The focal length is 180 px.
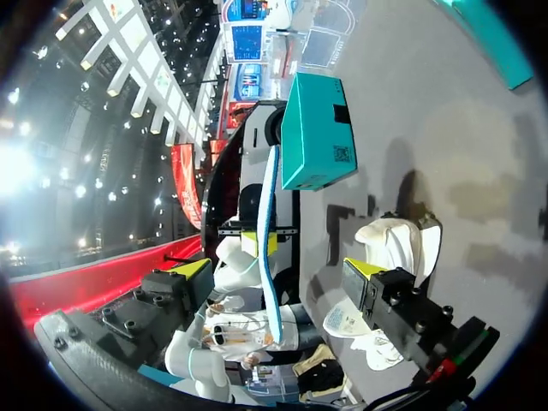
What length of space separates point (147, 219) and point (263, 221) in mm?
6667

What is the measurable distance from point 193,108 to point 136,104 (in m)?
2.80

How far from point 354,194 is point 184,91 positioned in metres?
8.05

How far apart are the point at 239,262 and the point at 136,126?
620.7 cm

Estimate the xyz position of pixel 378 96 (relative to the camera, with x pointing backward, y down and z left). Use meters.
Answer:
(-0.295, -0.212, -0.211)

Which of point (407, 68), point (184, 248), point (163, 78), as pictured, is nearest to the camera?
point (407, 68)

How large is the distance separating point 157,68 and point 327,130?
276.17 inches

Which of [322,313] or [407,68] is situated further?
[322,313]

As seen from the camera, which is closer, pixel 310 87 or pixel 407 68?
pixel 407 68

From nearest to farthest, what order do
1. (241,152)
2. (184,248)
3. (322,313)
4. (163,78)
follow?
(322,313) < (241,152) < (163,78) < (184,248)

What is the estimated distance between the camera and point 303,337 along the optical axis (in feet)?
3.23

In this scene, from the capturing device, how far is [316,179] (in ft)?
1.80

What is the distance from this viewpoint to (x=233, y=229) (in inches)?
11.83

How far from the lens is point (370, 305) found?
0.07m

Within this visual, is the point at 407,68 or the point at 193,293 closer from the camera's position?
the point at 193,293

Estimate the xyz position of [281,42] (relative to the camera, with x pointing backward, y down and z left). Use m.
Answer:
(-4.361, -5.091, -0.101)

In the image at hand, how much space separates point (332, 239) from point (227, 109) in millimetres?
7473

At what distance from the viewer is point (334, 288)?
20.61 inches

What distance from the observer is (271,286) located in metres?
0.19

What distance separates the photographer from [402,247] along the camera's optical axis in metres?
0.17

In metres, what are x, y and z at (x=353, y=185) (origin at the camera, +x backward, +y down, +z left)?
(-0.445, -0.031, -0.195)

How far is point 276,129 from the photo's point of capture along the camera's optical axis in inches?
108.84

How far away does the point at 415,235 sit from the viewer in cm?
17.7
